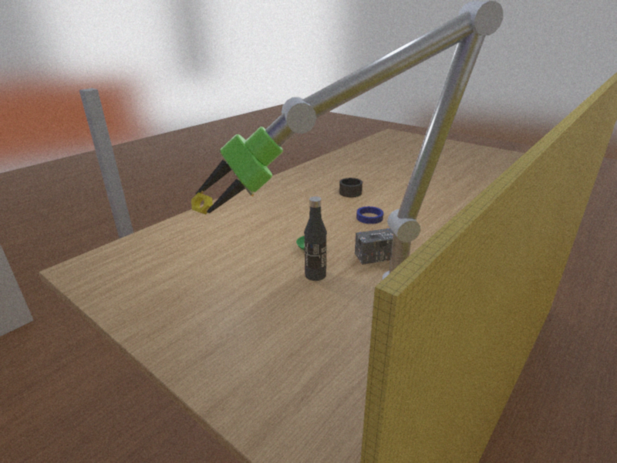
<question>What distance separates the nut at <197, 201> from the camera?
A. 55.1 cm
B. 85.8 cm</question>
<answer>B</answer>
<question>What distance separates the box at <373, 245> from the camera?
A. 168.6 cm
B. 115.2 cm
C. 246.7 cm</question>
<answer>B</answer>
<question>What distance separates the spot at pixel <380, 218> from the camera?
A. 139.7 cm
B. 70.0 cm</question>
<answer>A</answer>
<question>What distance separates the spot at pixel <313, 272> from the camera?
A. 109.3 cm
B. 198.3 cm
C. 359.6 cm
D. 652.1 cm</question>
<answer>A</answer>
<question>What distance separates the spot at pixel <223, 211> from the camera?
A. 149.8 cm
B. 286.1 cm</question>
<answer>A</answer>
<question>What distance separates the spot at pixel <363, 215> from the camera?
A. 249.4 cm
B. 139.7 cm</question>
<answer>B</answer>
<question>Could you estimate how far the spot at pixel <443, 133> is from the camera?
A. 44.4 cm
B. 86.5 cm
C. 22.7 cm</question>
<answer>B</answer>
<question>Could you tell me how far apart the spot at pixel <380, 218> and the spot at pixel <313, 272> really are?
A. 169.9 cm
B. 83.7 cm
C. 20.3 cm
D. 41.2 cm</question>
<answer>D</answer>
